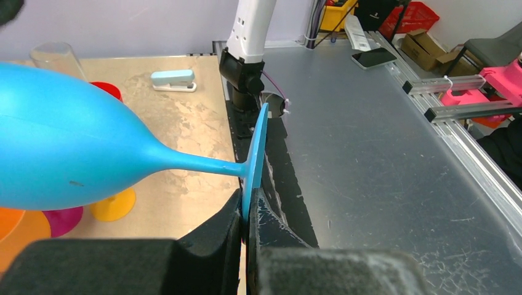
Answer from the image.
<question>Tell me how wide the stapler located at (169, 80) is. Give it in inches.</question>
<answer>It measures about 2.0 inches.</answer>
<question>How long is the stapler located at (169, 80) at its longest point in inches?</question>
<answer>It's 3.9 inches long.</answer>
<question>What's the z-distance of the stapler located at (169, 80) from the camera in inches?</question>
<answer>Around 25.4 inches.</answer>
